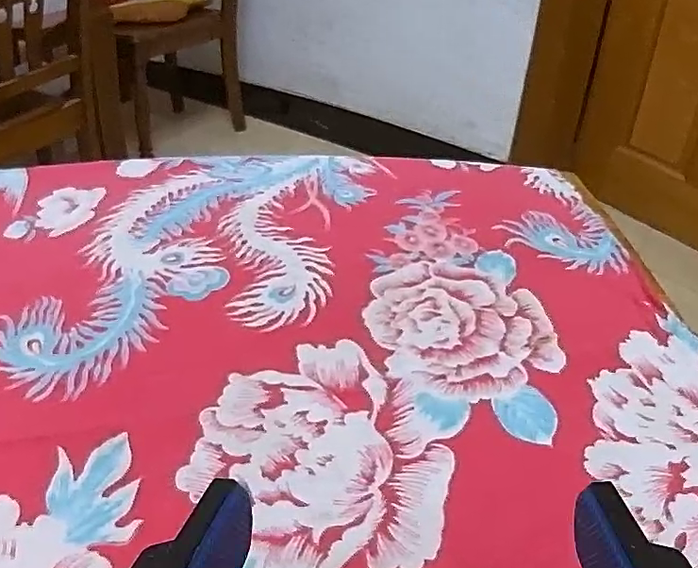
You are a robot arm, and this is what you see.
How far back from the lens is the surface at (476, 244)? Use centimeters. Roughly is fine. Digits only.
40
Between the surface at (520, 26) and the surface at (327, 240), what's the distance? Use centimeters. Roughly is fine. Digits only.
120
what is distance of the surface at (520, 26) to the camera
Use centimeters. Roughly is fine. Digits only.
132
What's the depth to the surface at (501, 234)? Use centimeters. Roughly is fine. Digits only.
41
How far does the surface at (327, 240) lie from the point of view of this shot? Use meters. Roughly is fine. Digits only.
0.39
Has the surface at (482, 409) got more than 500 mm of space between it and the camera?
No
